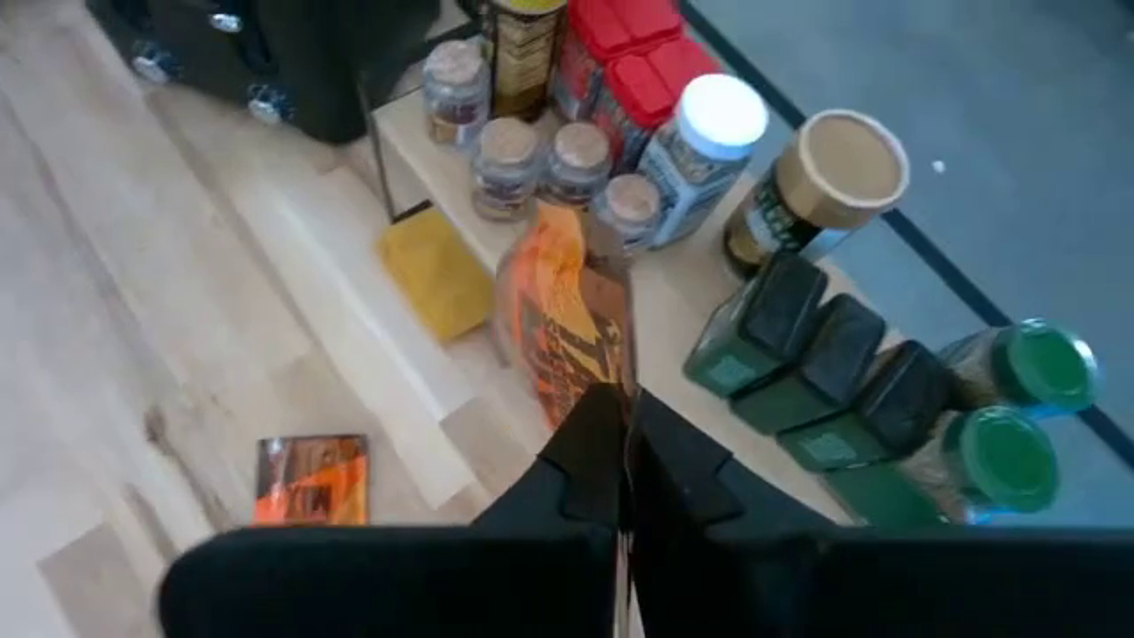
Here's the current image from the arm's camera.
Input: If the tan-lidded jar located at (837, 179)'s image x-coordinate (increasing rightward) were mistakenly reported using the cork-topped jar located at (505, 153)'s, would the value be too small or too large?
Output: too small
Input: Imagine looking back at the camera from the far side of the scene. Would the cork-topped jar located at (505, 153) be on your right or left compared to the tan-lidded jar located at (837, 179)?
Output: right
